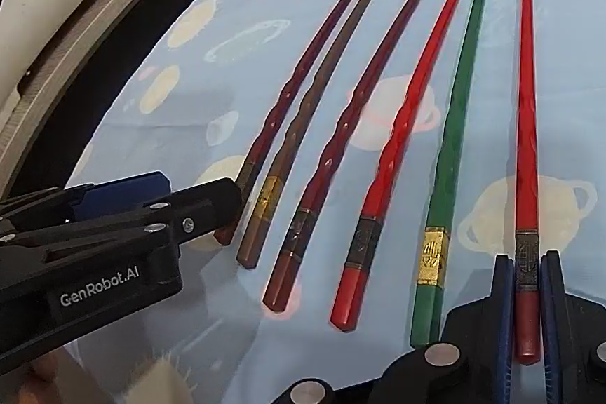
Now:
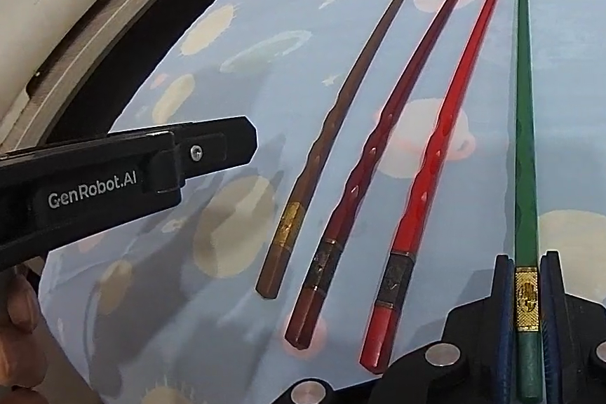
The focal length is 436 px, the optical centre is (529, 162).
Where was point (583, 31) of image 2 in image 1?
[545, 10]
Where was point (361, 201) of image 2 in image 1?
[334, 172]
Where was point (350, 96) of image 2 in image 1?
[326, 77]
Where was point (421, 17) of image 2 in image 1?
[393, 2]
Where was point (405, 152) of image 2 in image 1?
[375, 126]
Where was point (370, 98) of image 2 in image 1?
[344, 78]
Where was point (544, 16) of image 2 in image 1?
out of view
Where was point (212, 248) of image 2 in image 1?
hidden
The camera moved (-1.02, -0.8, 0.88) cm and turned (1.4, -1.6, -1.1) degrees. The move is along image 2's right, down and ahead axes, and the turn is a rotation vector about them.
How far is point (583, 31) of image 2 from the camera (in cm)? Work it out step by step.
Same point in image 1: (545, 10)
Lens distortion: too large to triangulate
Estimated depth ≈ 19.7 cm
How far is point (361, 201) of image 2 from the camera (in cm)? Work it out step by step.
Same point in image 1: (334, 172)
Lens distortion: too large to triangulate
Estimated depth ≈ 15.5 cm
